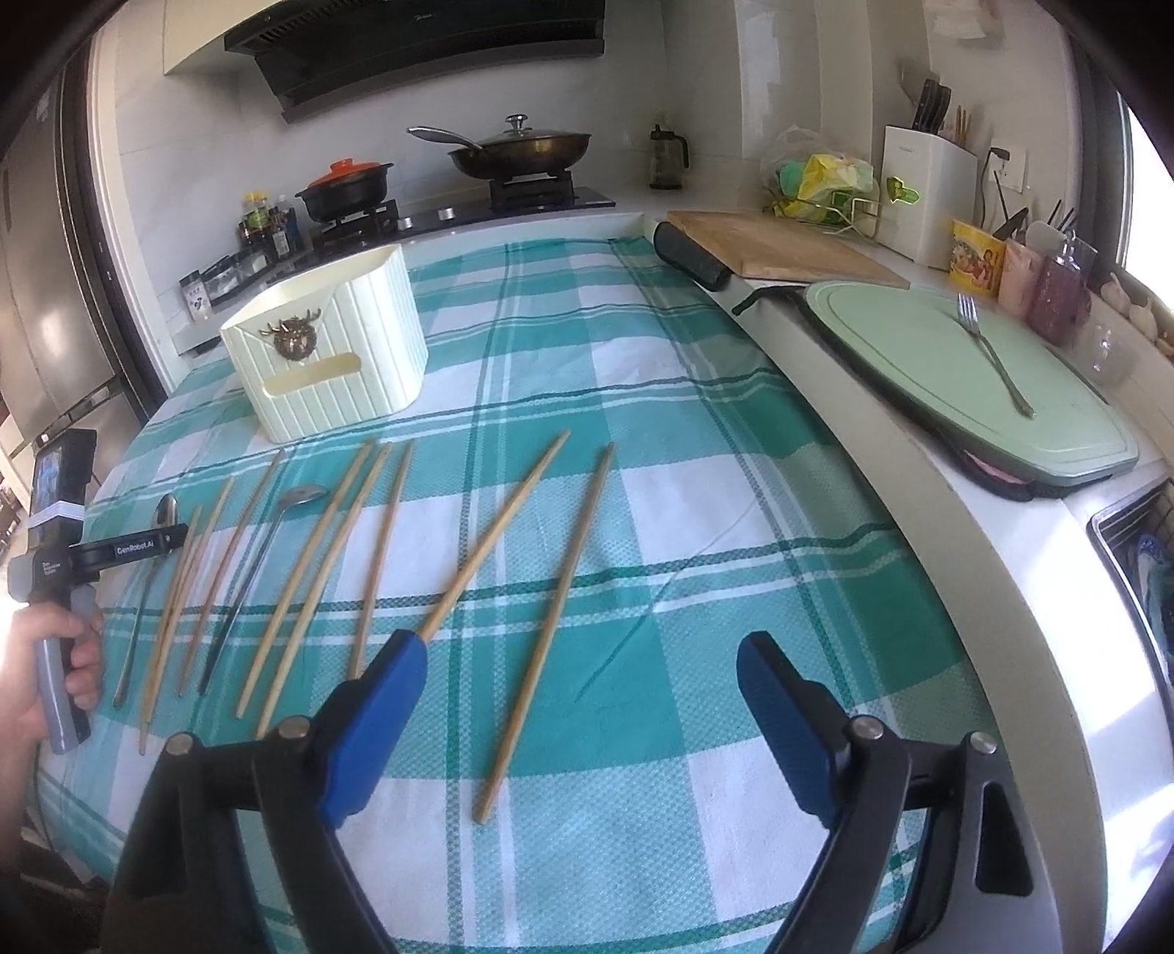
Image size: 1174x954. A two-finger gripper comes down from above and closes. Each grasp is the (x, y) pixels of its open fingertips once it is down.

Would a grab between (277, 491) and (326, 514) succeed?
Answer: Yes

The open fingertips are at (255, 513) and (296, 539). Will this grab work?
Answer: No

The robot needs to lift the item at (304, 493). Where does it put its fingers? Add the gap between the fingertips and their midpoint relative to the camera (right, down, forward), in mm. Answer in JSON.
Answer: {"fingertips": [[281, 489], [327, 509]], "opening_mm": 65, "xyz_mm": [-202, -6, 284]}

